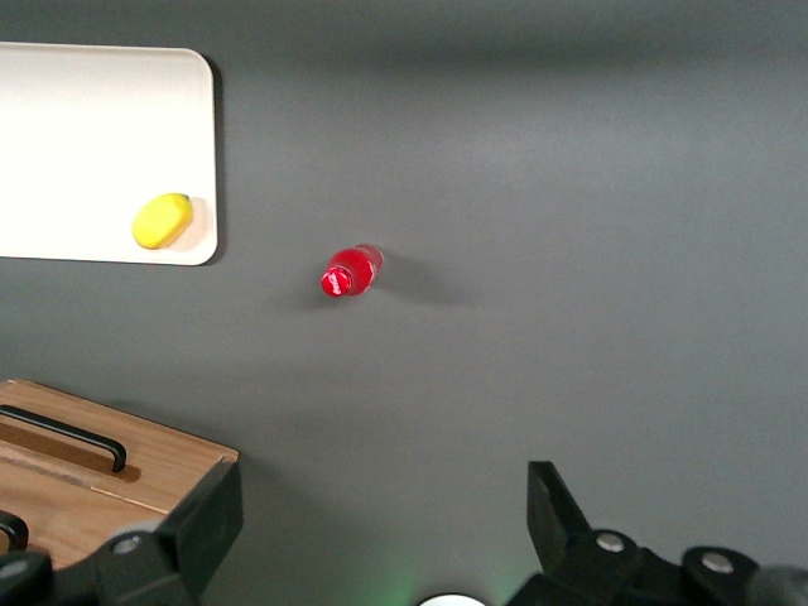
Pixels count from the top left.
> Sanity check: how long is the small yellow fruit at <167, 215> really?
Roughly 8 centimeters
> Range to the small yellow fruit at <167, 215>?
Roughly 59 centimeters
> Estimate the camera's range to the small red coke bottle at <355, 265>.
Roughly 49 centimeters
